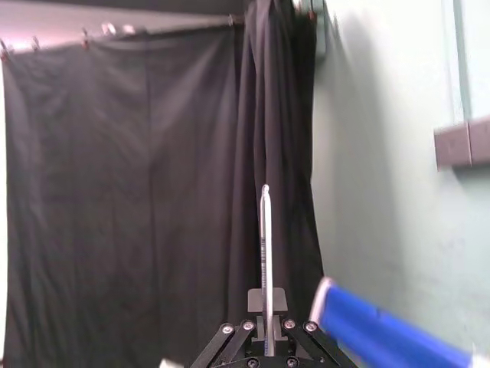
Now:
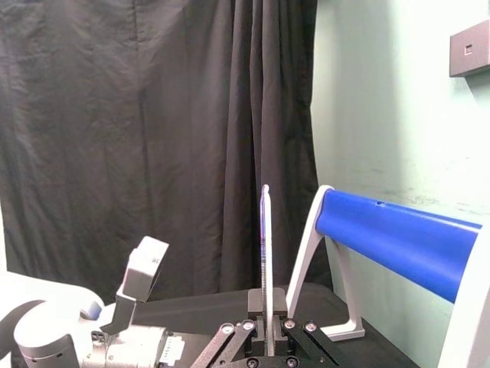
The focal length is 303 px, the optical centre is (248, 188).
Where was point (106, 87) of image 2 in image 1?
[118, 161]
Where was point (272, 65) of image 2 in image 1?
[274, 148]
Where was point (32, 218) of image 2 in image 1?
[37, 288]
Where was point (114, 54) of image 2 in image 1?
[128, 132]
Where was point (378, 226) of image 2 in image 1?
[379, 339]
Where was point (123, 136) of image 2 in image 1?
[132, 207]
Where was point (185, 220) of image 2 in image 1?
[190, 291]
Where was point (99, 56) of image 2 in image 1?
[114, 134]
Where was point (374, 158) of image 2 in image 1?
[374, 232]
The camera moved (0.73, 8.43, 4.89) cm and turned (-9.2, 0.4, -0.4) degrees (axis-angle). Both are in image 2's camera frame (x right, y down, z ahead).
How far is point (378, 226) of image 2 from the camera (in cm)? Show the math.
In image 1: (379, 339)
Lens distortion: small
Corrected for the turn = (379, 339) rotated by (9.2, -0.4, 0.4) degrees = (368, 283)
Disparity in y = 283 - 226 = 57 px
Pixels from centre = 283 - 188 = 95 px
Depth = (focal length * move down - pixels from centre * move ahead) / disparity = (303 * 8.43 - 95 * 4.89) / 57 = (2554.29 - 464.55) / 57 = 2089.74 / 57 = 36.7 cm
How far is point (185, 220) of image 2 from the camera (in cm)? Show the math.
In image 1: (190, 291)
Lens distortion: small
Corrected for the turn = (190, 291) rotated by (9.2, -0.4, 0.4) degrees = (190, 239)
Disparity in y = 239 - 220 = 19 px
Pixels from centre = 239 - 188 = 51 px
Depth = (focal length * move down - pixels from centre * move ahead) / disparity = (303 * 8.43 - 51 * 4.89) / 19 = (2554.29 - 249.39) / 19 = 2304.9 / 19 = 121.3 cm
